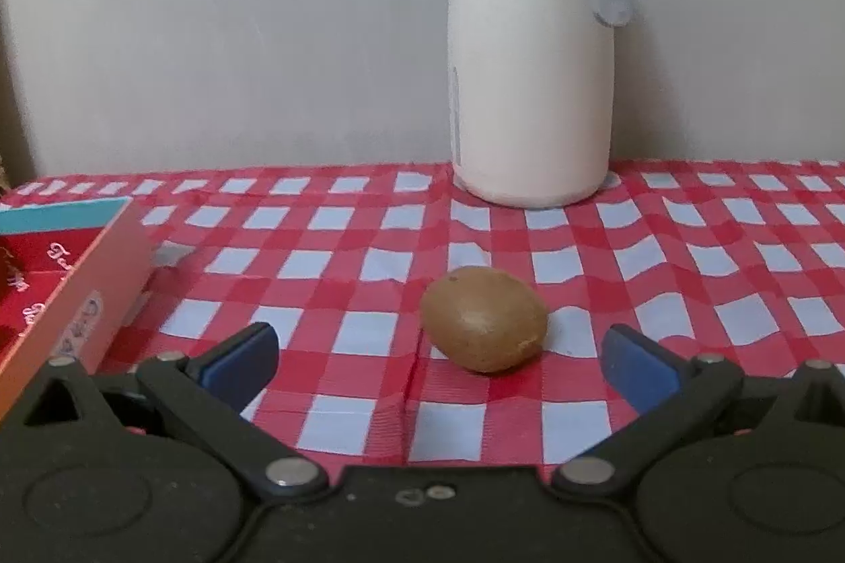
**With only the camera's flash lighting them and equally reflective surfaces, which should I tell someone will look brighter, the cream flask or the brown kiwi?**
The brown kiwi

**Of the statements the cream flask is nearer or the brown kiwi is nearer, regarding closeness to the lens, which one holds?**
The brown kiwi is nearer

